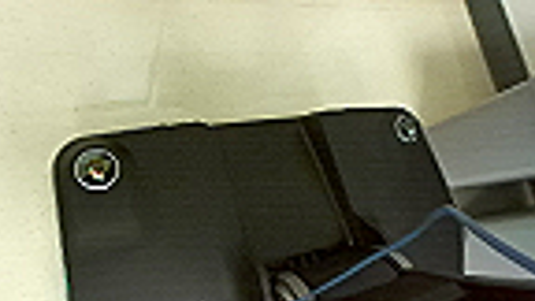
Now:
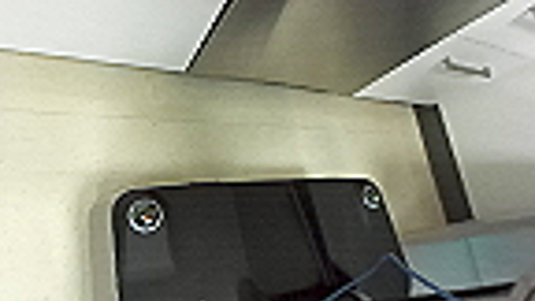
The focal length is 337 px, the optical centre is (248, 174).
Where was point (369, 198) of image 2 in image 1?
[404, 130]
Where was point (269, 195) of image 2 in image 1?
[270, 135]
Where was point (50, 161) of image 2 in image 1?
[17, 120]
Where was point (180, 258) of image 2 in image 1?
[148, 220]
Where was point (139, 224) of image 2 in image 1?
[89, 181]
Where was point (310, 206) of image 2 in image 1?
[325, 145]
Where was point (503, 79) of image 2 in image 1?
out of view
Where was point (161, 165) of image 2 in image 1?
[149, 115]
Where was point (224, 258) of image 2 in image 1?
[208, 216]
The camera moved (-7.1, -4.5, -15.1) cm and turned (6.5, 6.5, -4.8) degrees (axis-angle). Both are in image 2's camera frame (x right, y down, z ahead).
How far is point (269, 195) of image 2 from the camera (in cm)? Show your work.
Same point in image 1: (270, 135)
Lens distortion: small
Without the rotation = (270, 135) rotated by (-6.5, -6.5, 4.8) degrees = (233, 174)
Shift in x = 233 - 269 = -36 px
Pixels from centre = 233 - 248 = -15 px
Depth = (focal length × move right - pixels from centre × move ahead) / shift = (337 × (-7.1) - (-15) × (-15.1)) / (-36) = (-2392.7 - 226.5) / (-36) = -2619.2 / (-36) = 72.8 cm
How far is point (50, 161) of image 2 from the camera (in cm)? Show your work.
Same point in image 1: (17, 120)
Lens distortion: small
Without the rotation = (17, 120) rotated by (-6.5, -6.5, 4.8) degrees = (-35, 133)
Shift in x = -35 - 50 = -85 px
Pixels from centre = -35 - 248 = -283 px
Depth = (focal length × move right - pixels from centre × move ahead) / shift = (337 × (-7.1) - (-283) × (-15.1)) / (-85) = (-2392.7 - 4273.3) / (-85) = -6666 / (-85) = 78.4 cm
